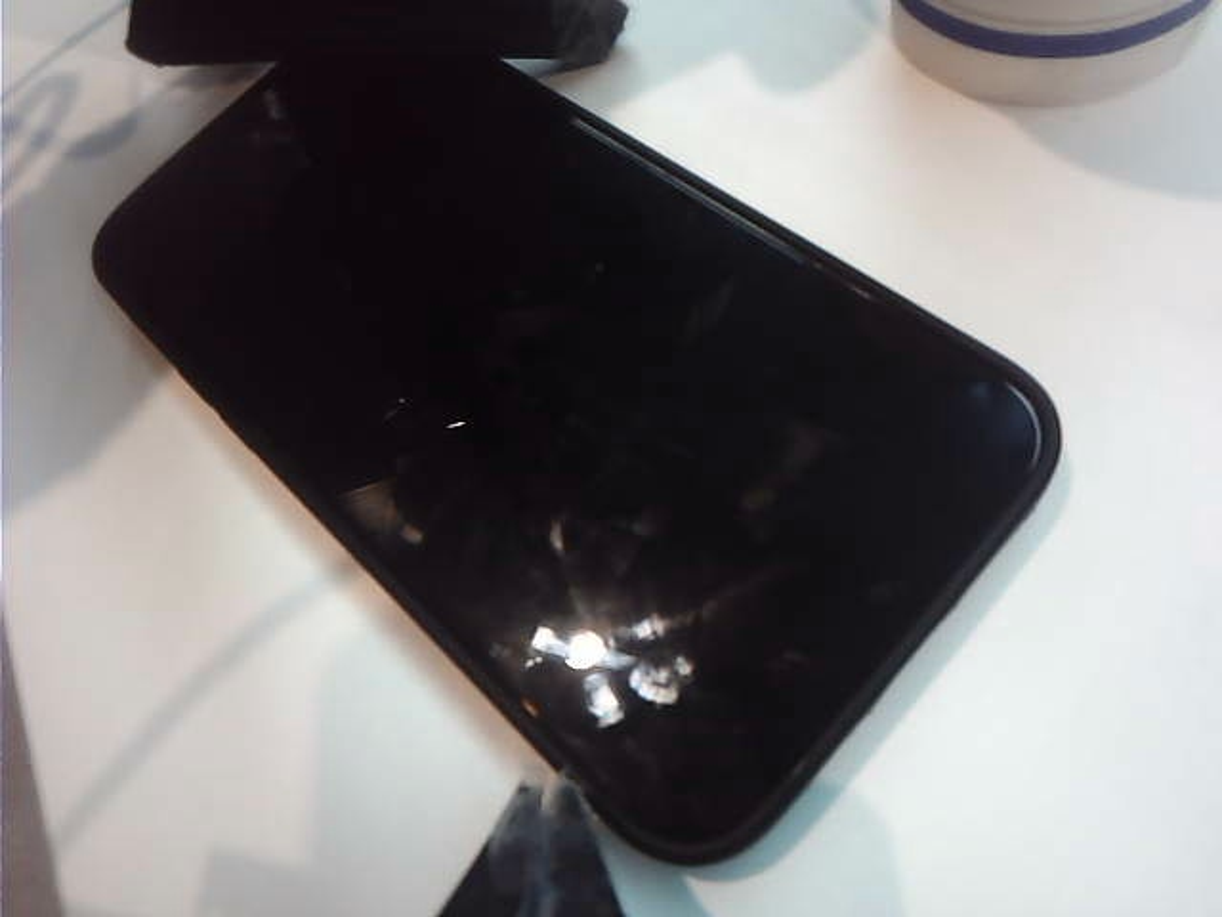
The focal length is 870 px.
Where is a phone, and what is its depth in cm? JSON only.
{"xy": [575, 440], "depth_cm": 13.2}
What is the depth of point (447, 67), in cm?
17.2
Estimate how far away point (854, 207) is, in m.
0.147
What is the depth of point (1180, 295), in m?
0.127
